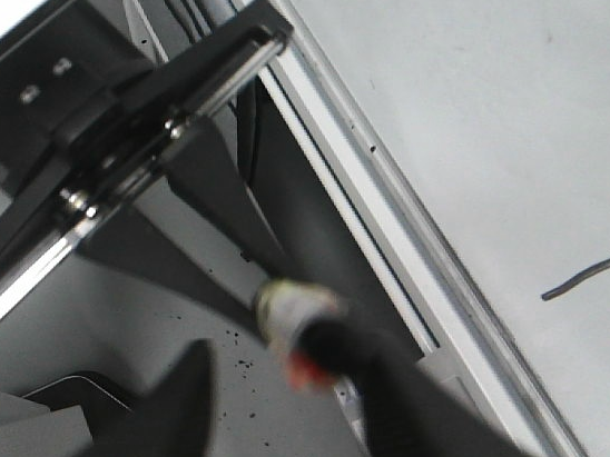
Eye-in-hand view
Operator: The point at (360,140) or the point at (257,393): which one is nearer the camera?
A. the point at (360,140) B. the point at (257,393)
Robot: A
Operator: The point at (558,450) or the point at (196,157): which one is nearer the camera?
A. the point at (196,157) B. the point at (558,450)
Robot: A
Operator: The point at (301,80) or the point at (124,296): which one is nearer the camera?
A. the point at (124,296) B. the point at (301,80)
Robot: B
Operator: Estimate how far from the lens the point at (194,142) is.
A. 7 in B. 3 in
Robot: A
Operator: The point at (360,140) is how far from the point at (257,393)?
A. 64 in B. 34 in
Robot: B
